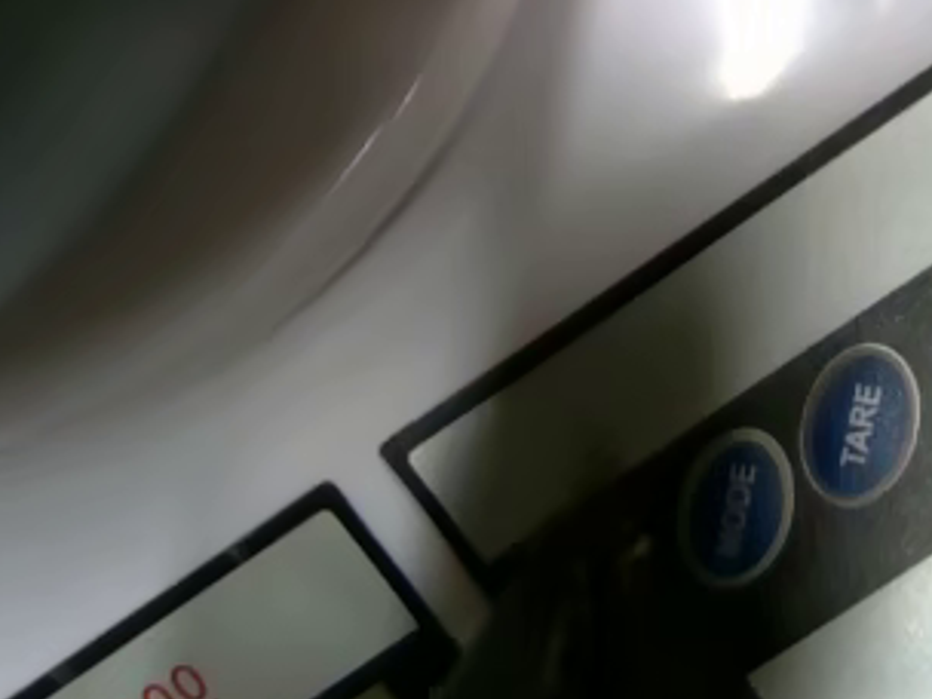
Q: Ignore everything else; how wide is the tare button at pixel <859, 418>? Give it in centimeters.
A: 1.1
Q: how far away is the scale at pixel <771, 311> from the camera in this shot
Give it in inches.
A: 3.7
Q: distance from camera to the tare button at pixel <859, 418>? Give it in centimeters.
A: 9.4
